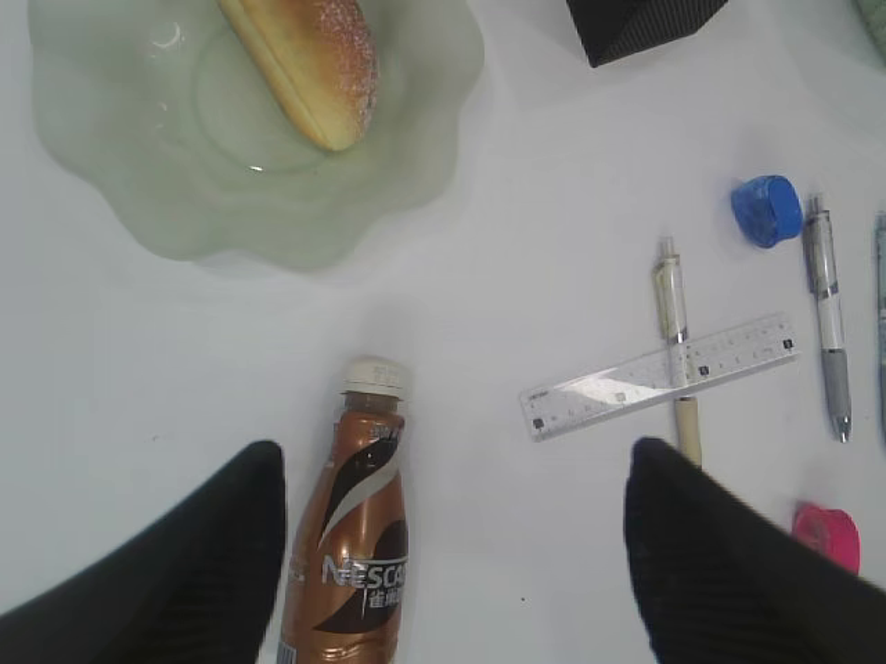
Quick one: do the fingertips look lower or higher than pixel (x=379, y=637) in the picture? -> higher
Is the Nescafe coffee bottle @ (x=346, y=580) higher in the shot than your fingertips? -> no
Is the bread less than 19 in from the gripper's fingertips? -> yes
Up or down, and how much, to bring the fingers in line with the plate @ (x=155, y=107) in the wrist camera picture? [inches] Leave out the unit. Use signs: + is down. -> -1.6
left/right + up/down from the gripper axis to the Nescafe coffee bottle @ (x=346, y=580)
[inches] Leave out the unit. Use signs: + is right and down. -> [-1.9, 6.4]
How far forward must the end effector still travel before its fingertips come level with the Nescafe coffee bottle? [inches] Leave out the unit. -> 6.0
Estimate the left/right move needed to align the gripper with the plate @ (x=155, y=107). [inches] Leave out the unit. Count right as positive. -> -6.3
